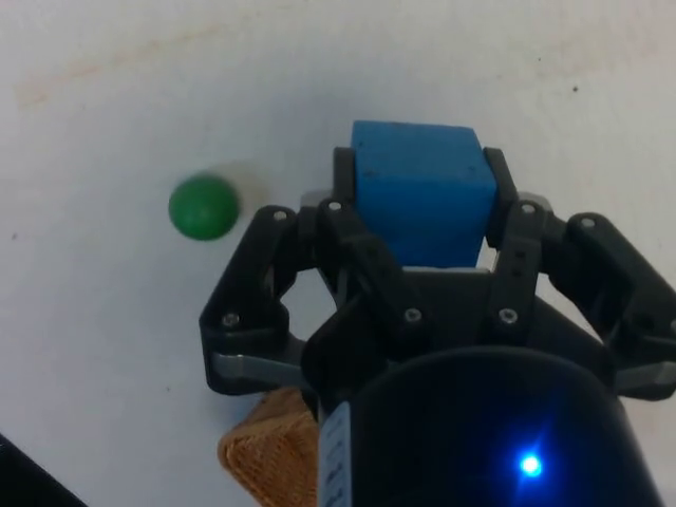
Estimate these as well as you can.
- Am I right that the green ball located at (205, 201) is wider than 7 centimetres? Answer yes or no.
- no
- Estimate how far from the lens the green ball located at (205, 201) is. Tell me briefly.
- From the viewpoint of this photo, the green ball located at (205, 201) is 400 millimetres away.
